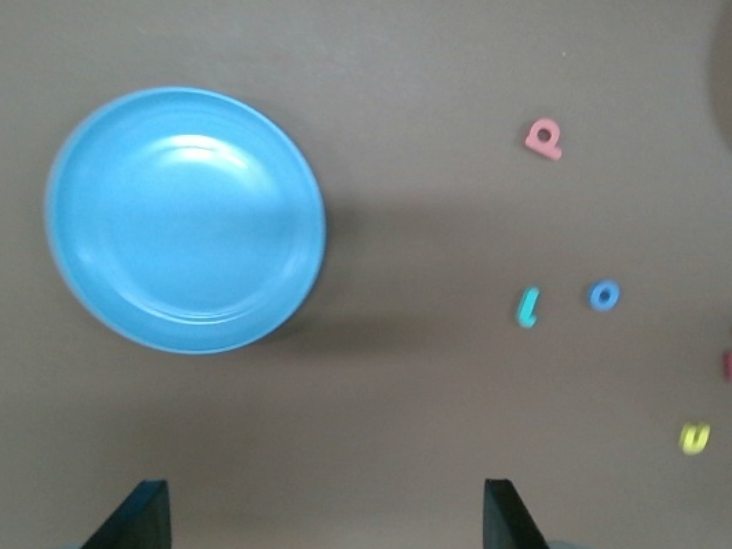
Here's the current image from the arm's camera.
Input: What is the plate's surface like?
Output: It is smooth and shiny, with a bright reflection of light.
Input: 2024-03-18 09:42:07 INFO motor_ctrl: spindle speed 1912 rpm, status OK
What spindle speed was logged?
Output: 1912 rpm
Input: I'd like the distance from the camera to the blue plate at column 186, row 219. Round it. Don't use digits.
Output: Sixteen inches
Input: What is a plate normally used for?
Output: Serving or holding food
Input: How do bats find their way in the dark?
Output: Most bats use echolocation, making calls and listening for the echoes.
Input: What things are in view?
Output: There is a blue plate, several small colourful letter-shaped pieces and two dark gripper fingers on or above a grey-brown surface.
